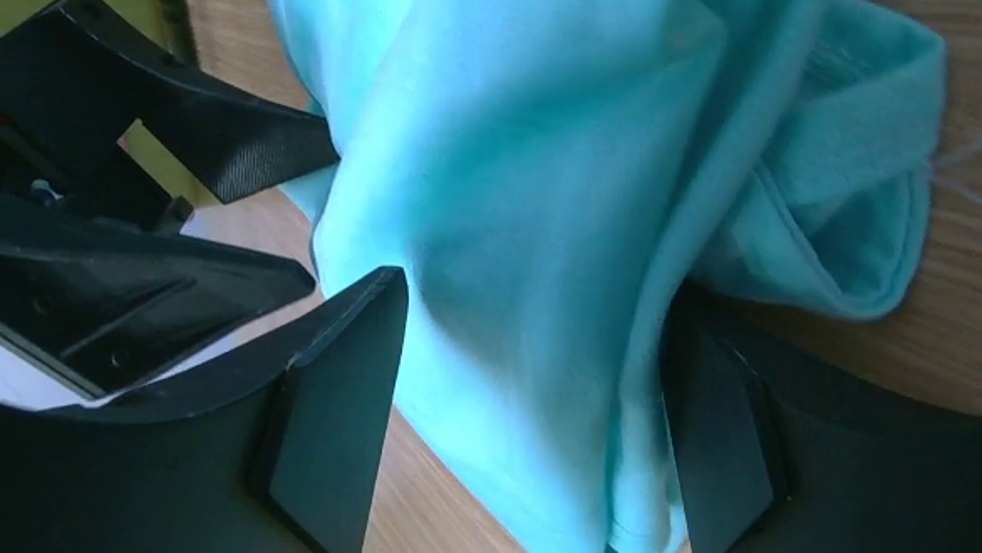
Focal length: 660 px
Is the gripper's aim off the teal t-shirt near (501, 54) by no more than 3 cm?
no
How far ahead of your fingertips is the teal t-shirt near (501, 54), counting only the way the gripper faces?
Estimated 0.5 cm.
